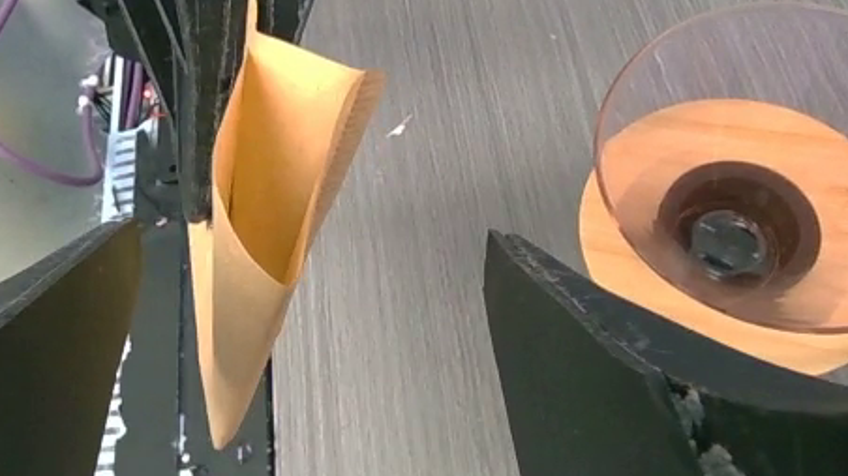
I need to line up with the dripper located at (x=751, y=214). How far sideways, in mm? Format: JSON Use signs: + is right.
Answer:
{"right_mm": 182}
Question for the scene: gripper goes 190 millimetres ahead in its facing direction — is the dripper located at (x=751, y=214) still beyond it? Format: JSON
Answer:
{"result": false}
